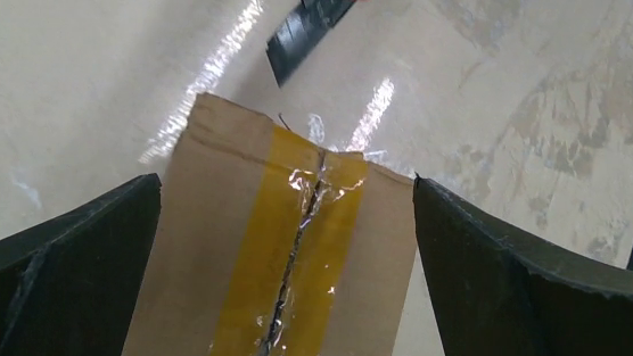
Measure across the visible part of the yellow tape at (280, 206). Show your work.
Physical size ~ 1.9 cm
Edges: (239, 254), (285, 267)
Apparent size = sqrt((285 - 239)**2 + (267 - 254)**2) = 48 px
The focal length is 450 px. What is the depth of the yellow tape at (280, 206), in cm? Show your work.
Depth = focal length * physical size / apparent size = 450 * 1.9 / 48 = 17.8 cm
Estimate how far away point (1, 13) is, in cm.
27.7
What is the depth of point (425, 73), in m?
0.371
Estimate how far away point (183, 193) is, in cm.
16.5
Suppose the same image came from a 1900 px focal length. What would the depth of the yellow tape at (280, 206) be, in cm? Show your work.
Depth = focal length * physical size / apparent size = 1900 * 1.9 / 48 = 75.2 cm
